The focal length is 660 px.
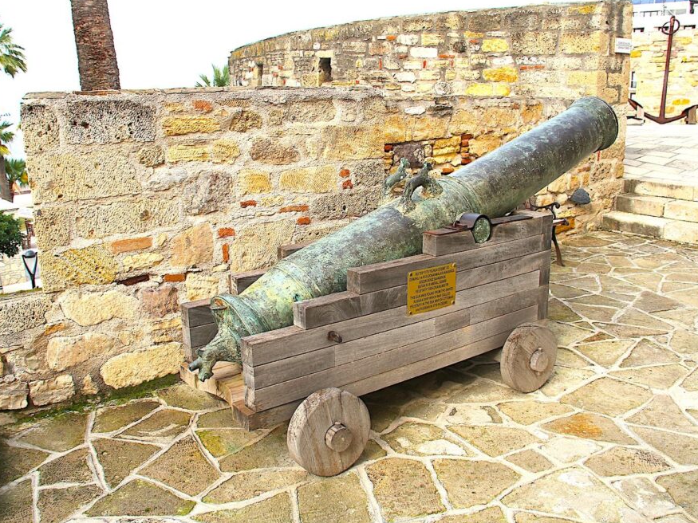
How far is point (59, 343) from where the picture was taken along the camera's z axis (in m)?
3.49

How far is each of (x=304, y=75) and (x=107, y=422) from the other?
24.8 feet

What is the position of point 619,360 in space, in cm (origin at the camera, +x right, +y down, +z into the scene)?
(165, 61, 403)

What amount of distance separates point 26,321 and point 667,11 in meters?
43.0

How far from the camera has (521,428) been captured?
128 inches

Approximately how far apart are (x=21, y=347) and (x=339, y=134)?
224cm

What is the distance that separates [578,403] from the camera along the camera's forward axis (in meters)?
3.50

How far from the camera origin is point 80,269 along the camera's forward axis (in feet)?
11.4

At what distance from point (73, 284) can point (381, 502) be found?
6.53 feet

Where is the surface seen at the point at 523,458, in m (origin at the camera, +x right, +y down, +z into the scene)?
(0.79, 0.89, 2.98)

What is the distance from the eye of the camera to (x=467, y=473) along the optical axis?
2.87 metres

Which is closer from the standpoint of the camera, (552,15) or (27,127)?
(27,127)

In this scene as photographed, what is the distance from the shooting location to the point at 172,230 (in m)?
3.70

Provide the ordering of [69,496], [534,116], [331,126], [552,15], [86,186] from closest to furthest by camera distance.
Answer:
[69,496] < [86,186] < [331,126] < [534,116] < [552,15]

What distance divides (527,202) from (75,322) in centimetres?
393

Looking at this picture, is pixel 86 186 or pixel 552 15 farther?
pixel 552 15

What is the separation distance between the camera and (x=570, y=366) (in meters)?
3.97

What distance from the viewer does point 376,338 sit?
116 inches

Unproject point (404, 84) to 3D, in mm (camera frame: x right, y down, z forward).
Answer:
(708, -2244, 8353)

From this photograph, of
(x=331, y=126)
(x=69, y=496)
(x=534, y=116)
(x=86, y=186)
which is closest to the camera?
(x=69, y=496)

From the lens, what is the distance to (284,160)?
4.02m

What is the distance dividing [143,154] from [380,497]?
2154 millimetres
